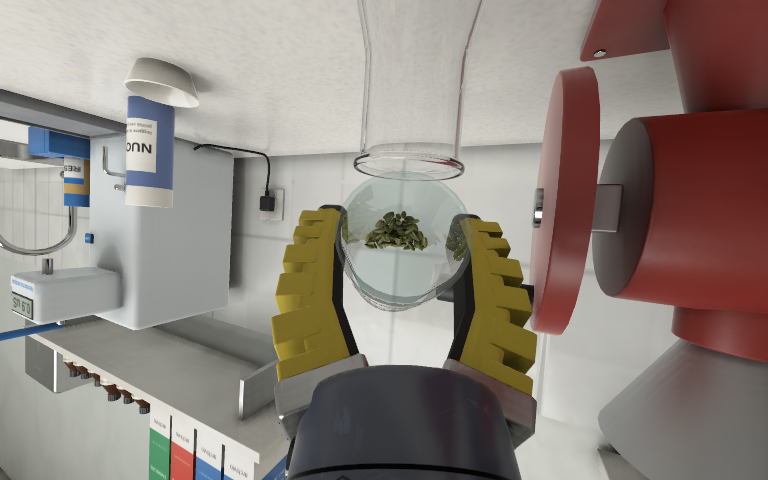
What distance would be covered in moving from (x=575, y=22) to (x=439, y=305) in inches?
18.93

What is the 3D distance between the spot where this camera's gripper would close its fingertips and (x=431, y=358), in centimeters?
54.6

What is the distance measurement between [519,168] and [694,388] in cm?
43.2

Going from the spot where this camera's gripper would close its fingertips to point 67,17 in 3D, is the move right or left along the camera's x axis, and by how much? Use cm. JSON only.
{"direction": "left", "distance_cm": 28.7}

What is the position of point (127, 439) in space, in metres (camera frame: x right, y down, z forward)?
(-1.005, 0.781, 1.121)

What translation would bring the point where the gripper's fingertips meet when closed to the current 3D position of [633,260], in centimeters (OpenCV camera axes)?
(12.4, 0.7, 2.7)

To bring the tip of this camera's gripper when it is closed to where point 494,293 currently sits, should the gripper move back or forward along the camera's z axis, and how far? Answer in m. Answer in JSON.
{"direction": "back", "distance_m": 0.031}

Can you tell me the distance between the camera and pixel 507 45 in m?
0.252

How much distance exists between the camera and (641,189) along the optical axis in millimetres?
148

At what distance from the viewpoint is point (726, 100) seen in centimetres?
15.1

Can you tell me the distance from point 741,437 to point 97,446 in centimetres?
193.8

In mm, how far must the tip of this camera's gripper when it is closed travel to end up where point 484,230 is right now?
36

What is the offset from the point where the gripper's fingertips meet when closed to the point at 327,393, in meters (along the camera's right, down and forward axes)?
(-0.018, 0.028, -0.062)

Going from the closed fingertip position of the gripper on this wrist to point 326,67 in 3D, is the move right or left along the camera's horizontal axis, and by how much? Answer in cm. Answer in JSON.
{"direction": "left", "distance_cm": 6.8}

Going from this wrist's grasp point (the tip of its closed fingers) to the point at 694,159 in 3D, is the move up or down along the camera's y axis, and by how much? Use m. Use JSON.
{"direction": "up", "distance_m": 0.041}

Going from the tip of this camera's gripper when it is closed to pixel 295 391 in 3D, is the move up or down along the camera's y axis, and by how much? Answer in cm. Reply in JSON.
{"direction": "down", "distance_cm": 3.0}

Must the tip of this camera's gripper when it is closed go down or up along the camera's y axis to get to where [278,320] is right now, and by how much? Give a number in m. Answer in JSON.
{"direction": "down", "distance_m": 0.019}

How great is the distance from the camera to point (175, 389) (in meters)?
0.681

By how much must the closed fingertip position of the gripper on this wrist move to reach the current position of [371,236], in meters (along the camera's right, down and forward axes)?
(-0.013, -0.006, 0.031)

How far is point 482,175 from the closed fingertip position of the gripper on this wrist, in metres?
0.484
